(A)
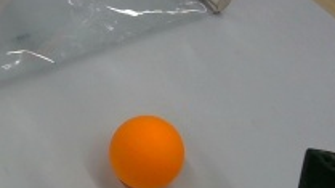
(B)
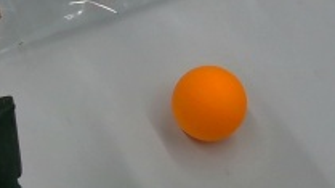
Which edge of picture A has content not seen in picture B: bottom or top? top
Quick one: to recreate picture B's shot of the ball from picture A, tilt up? no
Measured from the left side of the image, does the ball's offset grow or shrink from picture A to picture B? grow
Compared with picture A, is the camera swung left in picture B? yes
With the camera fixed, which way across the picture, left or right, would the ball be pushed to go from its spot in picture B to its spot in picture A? left
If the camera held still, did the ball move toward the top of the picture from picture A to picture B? yes
